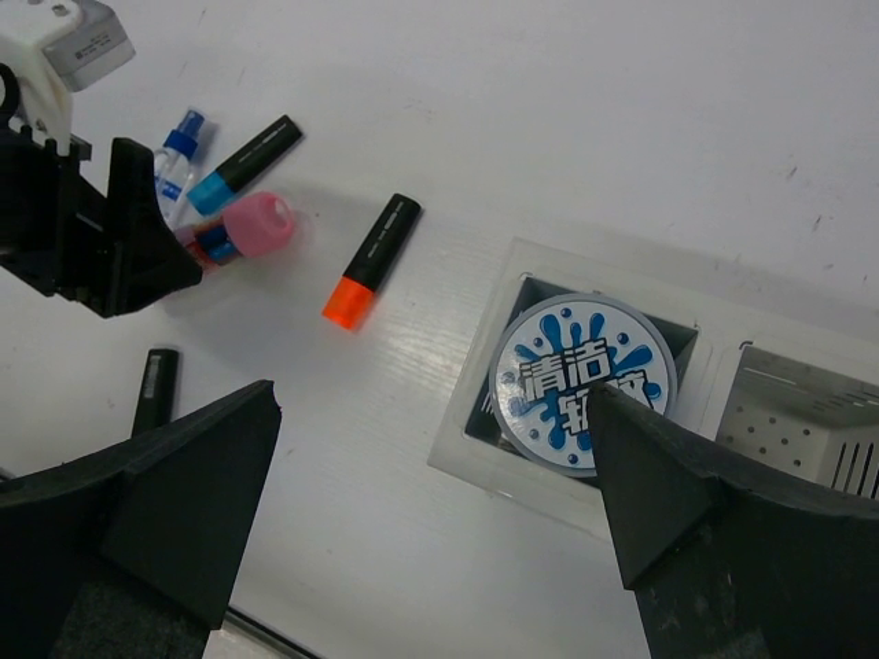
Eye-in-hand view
Query: Current distance from fingertips to the white organizer at x=779, y=387?
Result: 0.191 meters
Query: Distance of the orange marker at x=352, y=298 from the gripper fingertips?
Result: 0.240 meters
